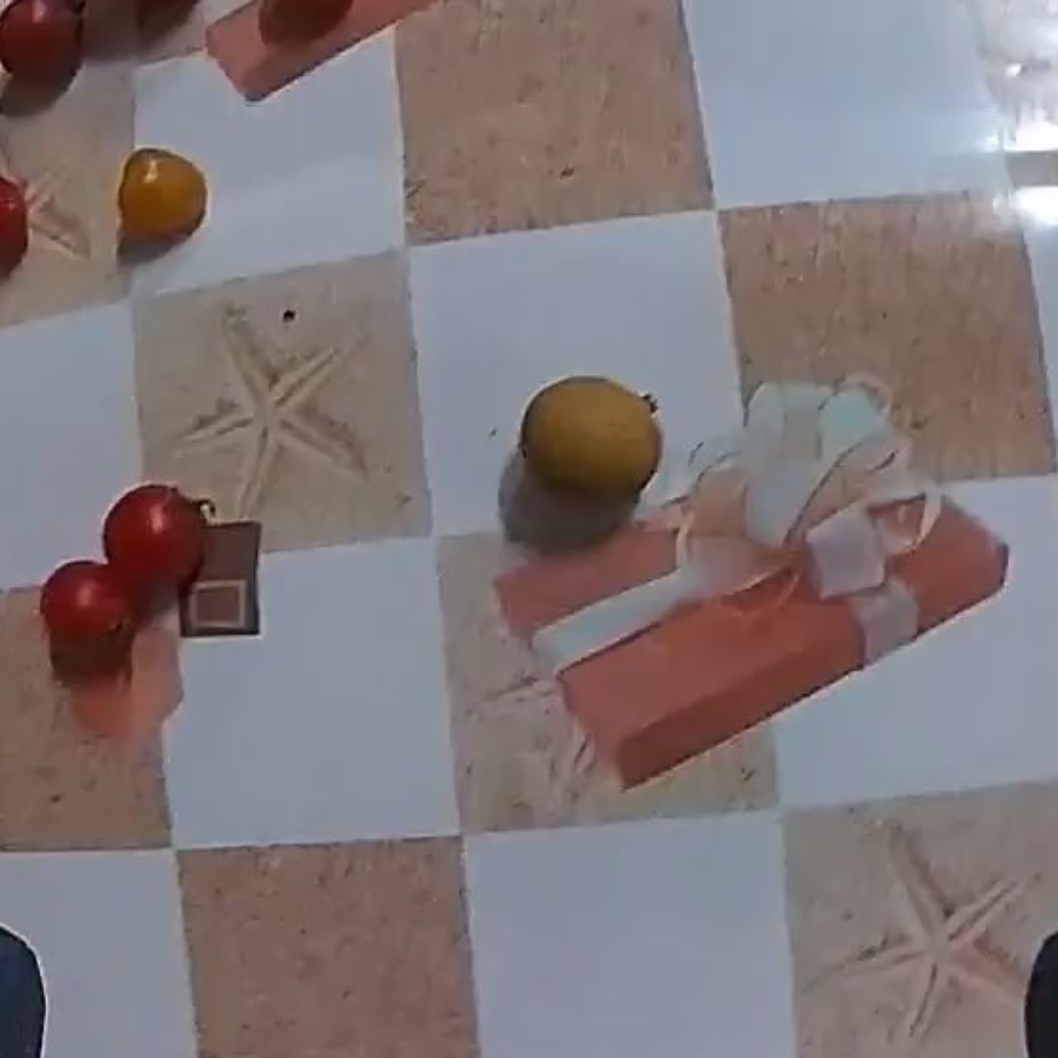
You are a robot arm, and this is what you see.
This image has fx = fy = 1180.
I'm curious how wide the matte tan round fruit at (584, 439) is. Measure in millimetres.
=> 26
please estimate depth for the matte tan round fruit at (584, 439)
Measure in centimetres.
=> 21.8
